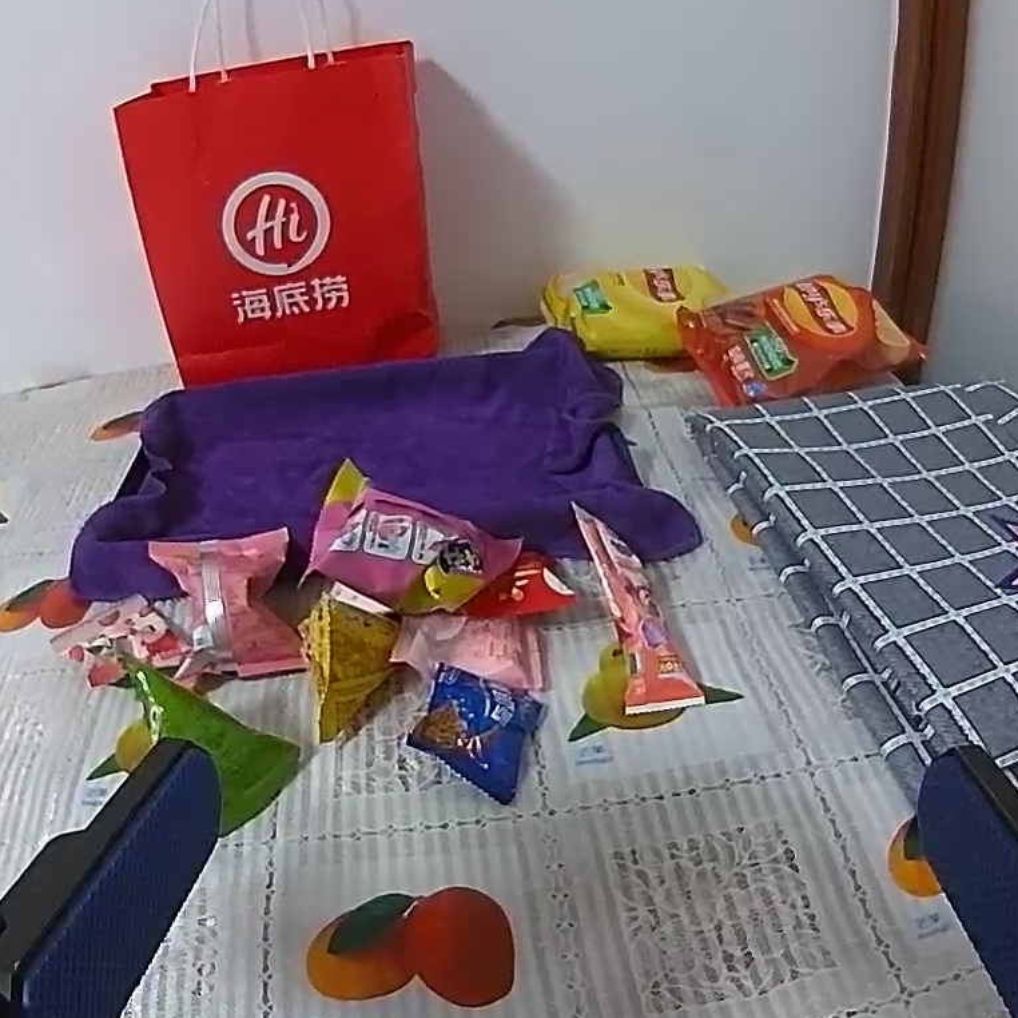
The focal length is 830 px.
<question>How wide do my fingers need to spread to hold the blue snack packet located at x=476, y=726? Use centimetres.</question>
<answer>Roughly 4.9 centimetres.</answer>
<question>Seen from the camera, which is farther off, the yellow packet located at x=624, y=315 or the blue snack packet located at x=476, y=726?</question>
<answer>The yellow packet is farther.</answer>
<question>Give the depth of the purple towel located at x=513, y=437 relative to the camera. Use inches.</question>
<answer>I'd say 23.3 inches.</answer>
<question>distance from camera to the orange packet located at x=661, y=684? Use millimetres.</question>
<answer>Around 395 millimetres.</answer>
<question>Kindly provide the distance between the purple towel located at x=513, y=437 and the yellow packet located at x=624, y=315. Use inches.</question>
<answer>Close to 6.5 inches.</answer>
